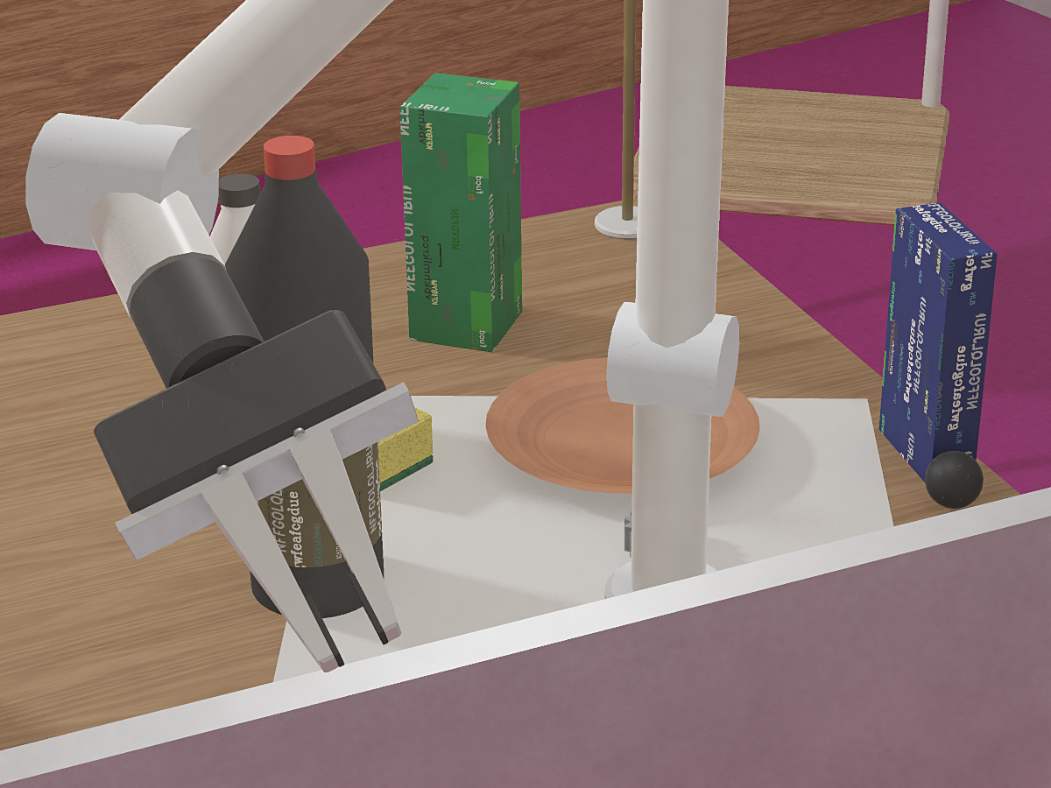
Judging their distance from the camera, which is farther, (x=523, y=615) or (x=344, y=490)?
(x=523, y=615)

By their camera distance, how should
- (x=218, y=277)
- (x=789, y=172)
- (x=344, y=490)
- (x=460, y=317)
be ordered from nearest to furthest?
(x=344, y=490), (x=218, y=277), (x=460, y=317), (x=789, y=172)

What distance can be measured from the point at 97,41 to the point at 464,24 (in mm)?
784

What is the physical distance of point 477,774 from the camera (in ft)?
2.978

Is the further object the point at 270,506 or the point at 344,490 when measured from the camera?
the point at 270,506

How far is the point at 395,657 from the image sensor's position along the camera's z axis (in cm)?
88.4

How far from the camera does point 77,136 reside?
98.7cm

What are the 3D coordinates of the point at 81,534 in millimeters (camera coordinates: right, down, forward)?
(-305, 97, 1524)

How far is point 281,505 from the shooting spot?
1.393m

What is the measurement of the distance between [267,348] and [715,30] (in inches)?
15.72

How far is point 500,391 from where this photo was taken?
1694 millimetres

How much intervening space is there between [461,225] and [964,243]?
404 millimetres

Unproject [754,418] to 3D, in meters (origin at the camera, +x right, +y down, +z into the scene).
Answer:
(0.166, 0.018, 1.613)

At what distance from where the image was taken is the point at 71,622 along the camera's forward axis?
1431mm

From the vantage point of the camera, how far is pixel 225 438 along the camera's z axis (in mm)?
900

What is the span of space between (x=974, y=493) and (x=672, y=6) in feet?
1.587

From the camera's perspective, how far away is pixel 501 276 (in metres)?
1.742
